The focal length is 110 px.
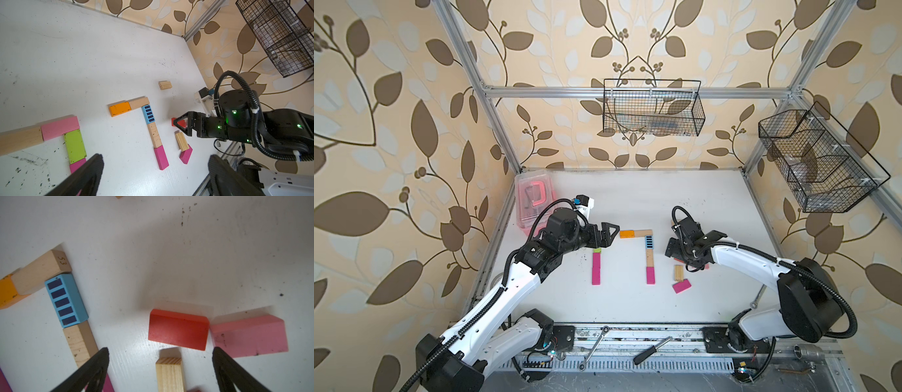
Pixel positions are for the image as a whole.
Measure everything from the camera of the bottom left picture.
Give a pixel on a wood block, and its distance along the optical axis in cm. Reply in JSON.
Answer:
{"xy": [169, 363], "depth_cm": 13.0}

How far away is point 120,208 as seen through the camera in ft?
0.41

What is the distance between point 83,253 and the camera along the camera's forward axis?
0.461 feet

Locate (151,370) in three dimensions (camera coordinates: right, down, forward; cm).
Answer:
(-0.9, 9.8, 14.7)

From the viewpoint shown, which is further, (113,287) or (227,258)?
(113,287)

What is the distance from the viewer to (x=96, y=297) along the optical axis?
146 mm

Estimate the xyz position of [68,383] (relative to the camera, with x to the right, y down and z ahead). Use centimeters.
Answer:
(-5.0, 4.7, 6.0)

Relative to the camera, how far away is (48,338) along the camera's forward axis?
0.540 ft

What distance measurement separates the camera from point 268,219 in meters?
0.11

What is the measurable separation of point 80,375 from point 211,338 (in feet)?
0.42

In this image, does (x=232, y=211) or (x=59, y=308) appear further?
(x=59, y=308)

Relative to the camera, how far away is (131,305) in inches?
5.50

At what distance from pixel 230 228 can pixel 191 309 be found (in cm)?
9.0

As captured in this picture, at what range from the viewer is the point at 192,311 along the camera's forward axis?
0.427 feet

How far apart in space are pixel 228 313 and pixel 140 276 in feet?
0.35

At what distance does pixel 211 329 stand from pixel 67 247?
200mm

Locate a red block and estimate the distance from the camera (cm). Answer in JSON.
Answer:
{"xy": [178, 329], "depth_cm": 11.7}

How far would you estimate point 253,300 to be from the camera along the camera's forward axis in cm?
11.9

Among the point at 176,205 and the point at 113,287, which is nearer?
the point at 176,205

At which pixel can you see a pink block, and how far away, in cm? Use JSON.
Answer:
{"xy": [249, 337], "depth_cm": 10.5}
